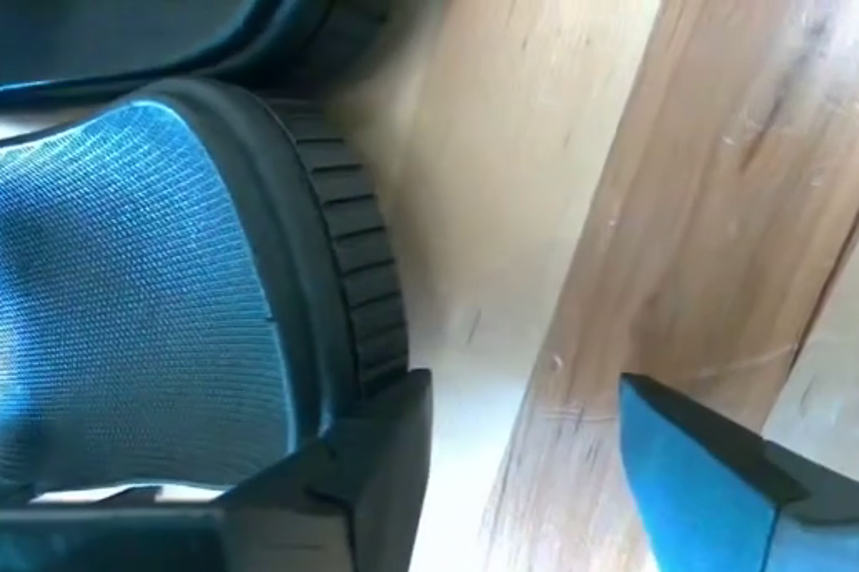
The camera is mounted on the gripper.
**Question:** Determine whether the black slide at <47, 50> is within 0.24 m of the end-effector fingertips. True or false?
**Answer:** true

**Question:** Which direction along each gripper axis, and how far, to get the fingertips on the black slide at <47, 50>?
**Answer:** 0.107 m to the left, 0.068 m up and 0.033 m forward

